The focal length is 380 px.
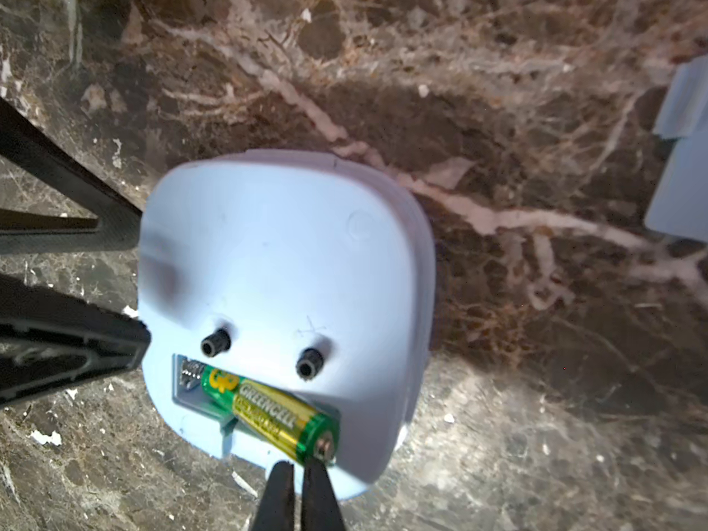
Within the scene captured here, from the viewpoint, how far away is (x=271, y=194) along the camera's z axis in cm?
8.4

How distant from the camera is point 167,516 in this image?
0.605 ft

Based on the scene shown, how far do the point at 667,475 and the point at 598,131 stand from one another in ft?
0.297

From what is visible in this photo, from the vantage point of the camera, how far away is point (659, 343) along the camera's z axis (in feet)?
0.378

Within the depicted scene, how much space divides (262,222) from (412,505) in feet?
0.380

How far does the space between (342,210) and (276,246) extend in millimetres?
17

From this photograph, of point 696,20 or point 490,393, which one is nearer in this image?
point 696,20

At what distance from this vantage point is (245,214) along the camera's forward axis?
0.282ft

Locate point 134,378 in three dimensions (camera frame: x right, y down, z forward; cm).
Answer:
(-11.2, 5.4, 17.6)

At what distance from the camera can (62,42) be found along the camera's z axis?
0.154 m

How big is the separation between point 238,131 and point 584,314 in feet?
0.411

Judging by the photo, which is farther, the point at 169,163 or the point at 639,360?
the point at 169,163

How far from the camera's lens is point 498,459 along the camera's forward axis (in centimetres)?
13.2

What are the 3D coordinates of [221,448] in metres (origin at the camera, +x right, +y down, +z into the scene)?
(-0.036, 0.046, 0.098)

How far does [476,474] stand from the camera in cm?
13.5

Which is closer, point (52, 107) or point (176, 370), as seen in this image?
point (176, 370)

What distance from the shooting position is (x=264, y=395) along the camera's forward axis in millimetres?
91

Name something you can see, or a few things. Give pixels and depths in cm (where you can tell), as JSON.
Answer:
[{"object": "worktop", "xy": [517, 441], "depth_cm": 13.0}, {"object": "alarm", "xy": [284, 265], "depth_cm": 8.6}, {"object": "spring", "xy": [190, 374]}]
